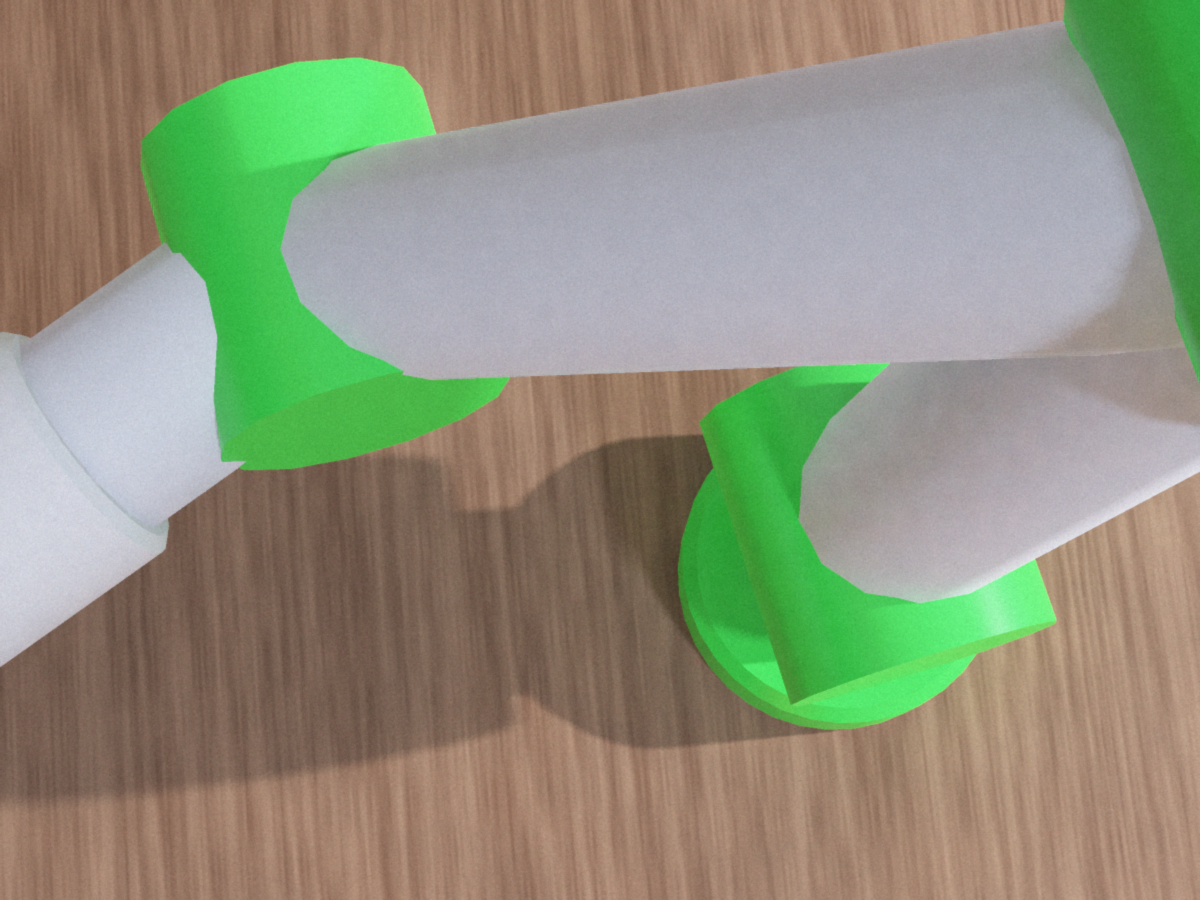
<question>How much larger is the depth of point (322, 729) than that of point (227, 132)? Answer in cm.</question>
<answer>15.0 centimetres.</answer>
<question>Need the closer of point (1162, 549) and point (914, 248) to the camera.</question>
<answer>Point (914, 248).</answer>
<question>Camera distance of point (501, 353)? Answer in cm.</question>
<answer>Approximately 42.8 centimetres.</answer>
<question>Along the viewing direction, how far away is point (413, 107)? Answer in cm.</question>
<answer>The depth is 49.2 centimetres.</answer>
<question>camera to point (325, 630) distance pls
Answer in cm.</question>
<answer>About 62.8 centimetres.</answer>
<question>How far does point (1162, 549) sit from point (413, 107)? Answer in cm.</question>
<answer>Roughly 28.6 centimetres in a straight line.</answer>
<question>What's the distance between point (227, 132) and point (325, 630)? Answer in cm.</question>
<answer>Somewhere around 20.2 centimetres.</answer>
